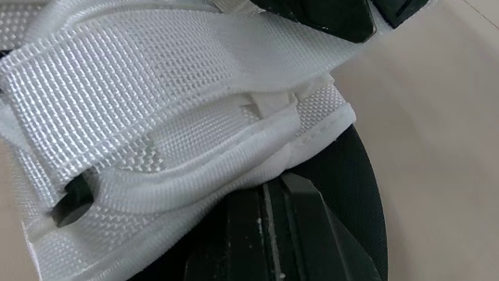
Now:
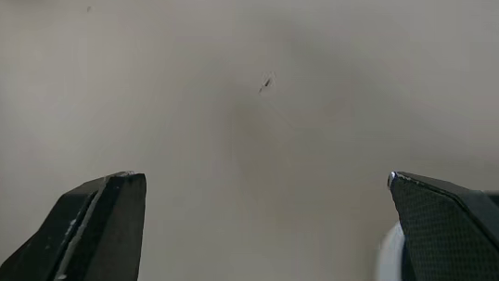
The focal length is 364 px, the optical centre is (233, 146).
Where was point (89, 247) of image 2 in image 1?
on the gripper
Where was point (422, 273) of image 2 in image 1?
on the gripper
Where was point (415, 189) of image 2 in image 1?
on the gripper
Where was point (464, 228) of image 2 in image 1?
on the gripper
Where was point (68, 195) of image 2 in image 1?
on the gripper
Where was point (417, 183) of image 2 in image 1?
on the gripper
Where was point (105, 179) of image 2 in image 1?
on the gripper
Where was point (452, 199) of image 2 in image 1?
on the gripper
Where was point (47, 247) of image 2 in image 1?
on the gripper
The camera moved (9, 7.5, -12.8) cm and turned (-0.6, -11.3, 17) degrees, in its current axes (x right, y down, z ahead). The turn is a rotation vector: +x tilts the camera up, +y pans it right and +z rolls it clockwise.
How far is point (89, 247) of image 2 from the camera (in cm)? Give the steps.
Match in image 1: it moves with the camera, so can't triangulate
Depth ≈ 6.1 cm
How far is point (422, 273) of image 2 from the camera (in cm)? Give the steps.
Match in image 1: it moves with the camera, so can't triangulate
Depth ≈ 8.5 cm
